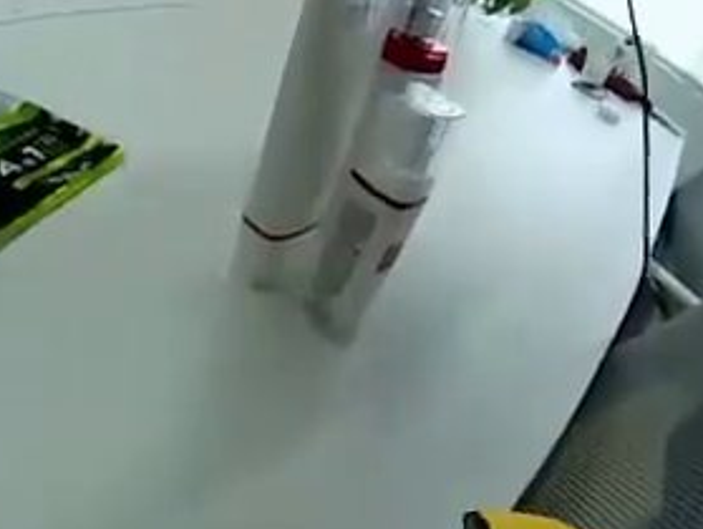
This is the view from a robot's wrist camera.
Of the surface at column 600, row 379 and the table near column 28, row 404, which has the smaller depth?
The table near column 28, row 404.
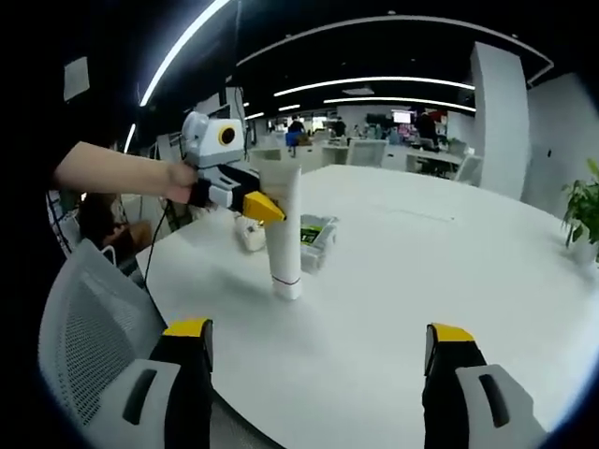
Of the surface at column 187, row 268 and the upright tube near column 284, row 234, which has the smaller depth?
The upright tube near column 284, row 234.
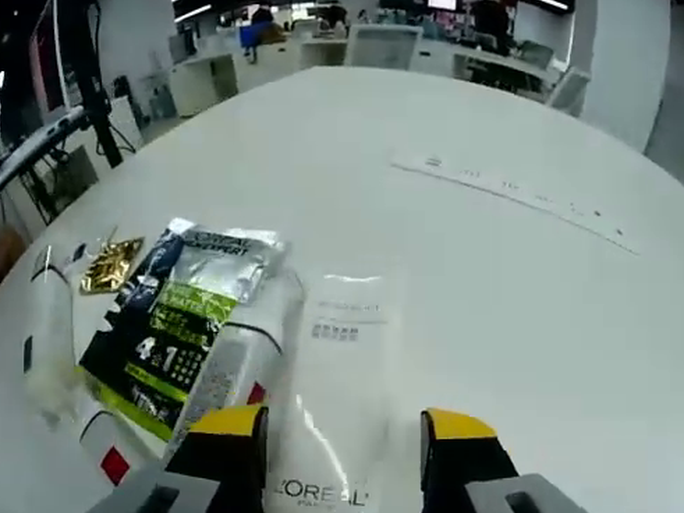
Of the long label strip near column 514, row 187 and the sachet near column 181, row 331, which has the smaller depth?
The sachet.
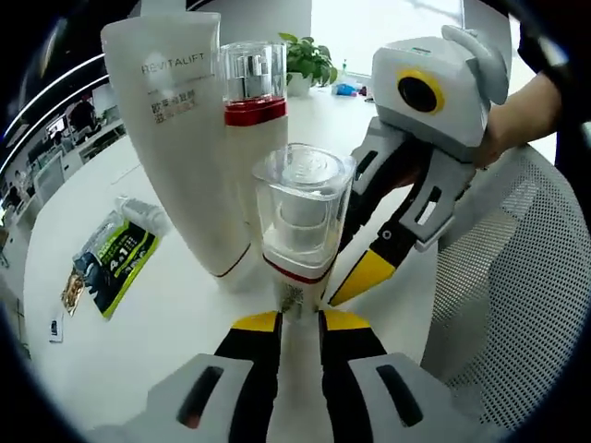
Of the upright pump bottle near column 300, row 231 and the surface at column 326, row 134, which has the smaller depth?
The upright pump bottle near column 300, row 231.
